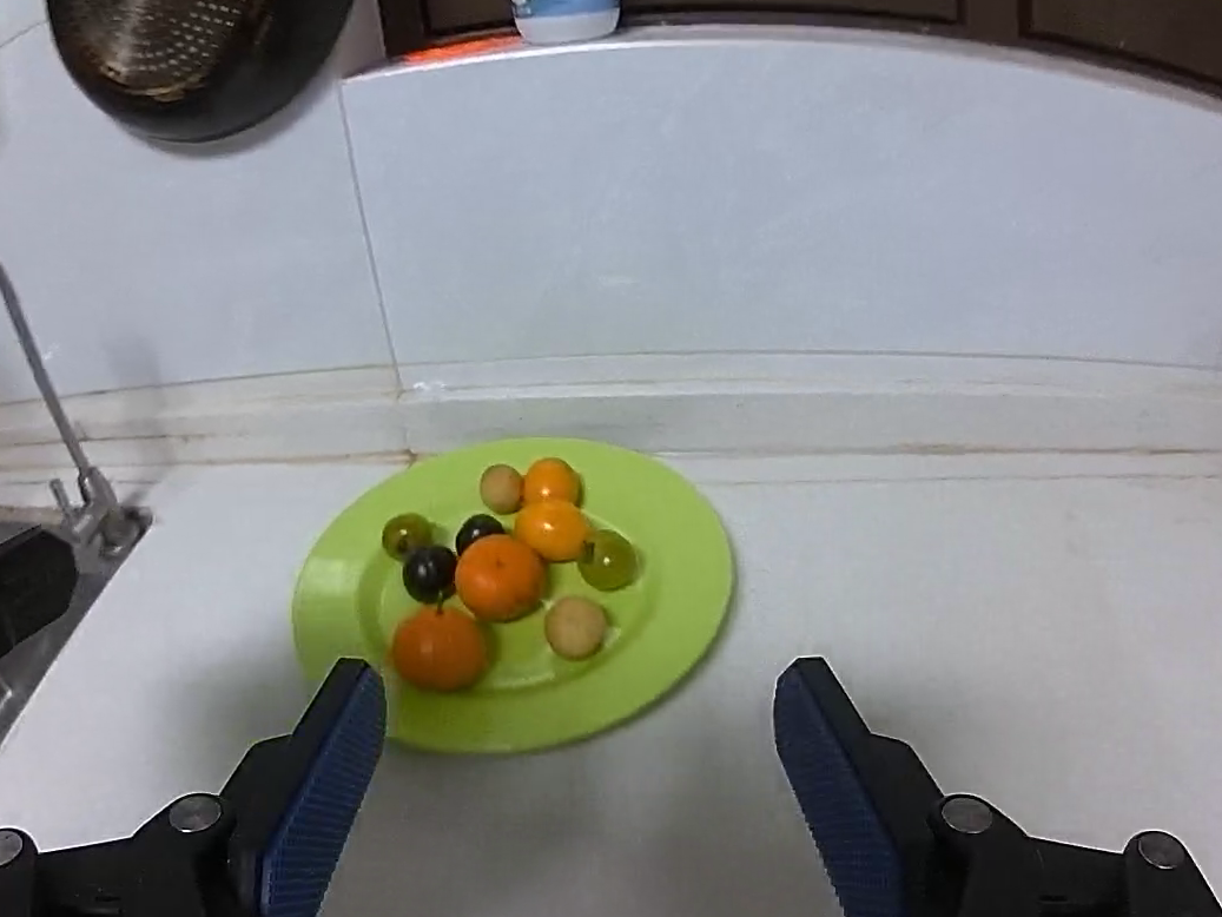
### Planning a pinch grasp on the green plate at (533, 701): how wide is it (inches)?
Maybe 8.5 inches.

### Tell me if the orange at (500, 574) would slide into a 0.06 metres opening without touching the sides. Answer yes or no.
yes

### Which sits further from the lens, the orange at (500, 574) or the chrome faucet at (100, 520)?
The chrome faucet is the farther one.

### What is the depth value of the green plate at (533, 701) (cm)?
I'd estimate 29.7 centimetres.

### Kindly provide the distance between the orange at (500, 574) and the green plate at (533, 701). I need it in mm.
approx 63 millimetres

